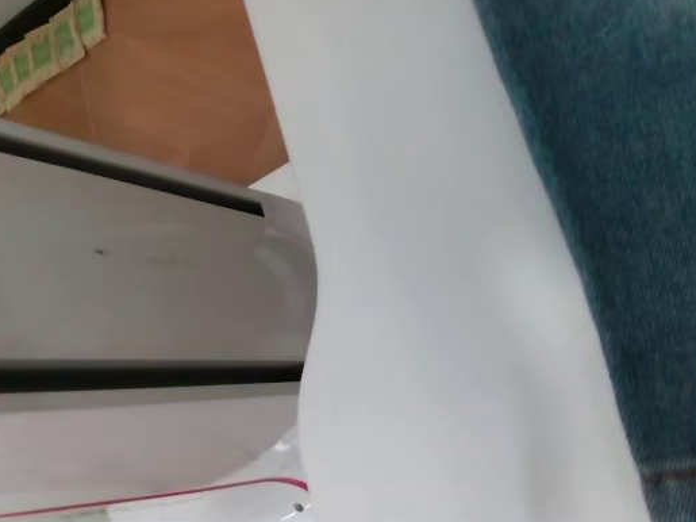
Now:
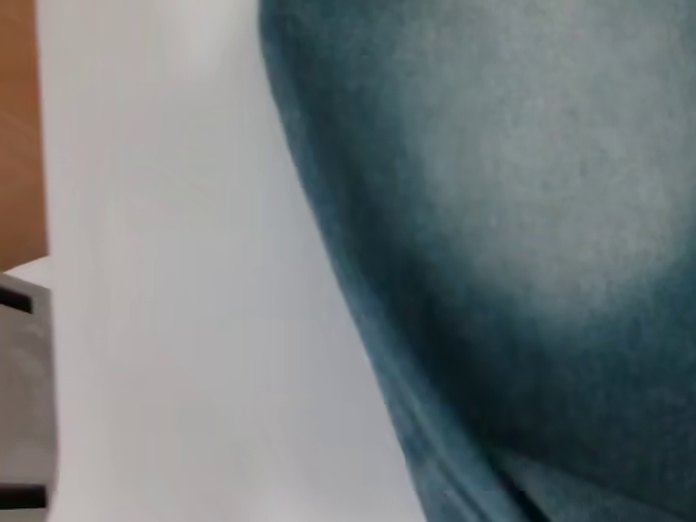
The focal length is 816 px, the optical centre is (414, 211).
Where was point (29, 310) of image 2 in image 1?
[262, 214]
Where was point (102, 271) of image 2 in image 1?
[316, 91]
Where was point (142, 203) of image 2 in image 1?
[337, 21]
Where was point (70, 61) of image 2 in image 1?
out of view
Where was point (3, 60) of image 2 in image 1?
[190, 18]
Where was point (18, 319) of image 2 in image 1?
[255, 224]
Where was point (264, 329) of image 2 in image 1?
[472, 104]
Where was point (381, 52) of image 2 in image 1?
out of view
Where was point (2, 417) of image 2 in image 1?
[261, 307]
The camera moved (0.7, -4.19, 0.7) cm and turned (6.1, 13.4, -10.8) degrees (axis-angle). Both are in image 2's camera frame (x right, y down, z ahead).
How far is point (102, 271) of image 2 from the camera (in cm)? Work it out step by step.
In image 1: (316, 91)
Lens distortion: small
Without the rotation = (316, 91) rotated by (-6.1, -13.4, 10.8) degrees = (134, 139)
Disparity in y = 139 − 271 = -132 px
Pixels from centre = 139 − 211 = -72 px
Depth = (focal length × move down − pixels from centre × move ahead) / disparity = (816 × (-4.19) − (-72) × 0.7) / (-132) = (-3419.04 − (-50.4)) / (-132) = -3368.64 / (-132) = 25.5 cm
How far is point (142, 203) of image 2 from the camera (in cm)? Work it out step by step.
In image 1: (337, 21)
Lens distortion: small
Without the rotation = (337, 21) rotated by (-6.1, -13.4, 10.8) degrees = (172, 74)
Disparity in y = 74 − 203 = -129 px
Pixels from centre = 74 − 211 = -137 px
Depth = (focal length × move down − pixels from centre × move ahead) / disparity = (816 × (-4.19) − (-137) × 0.7) / (-129) = (-3419.04 − (-95.9)) / (-129) = -3323.14 / (-129) = 25.8 cm
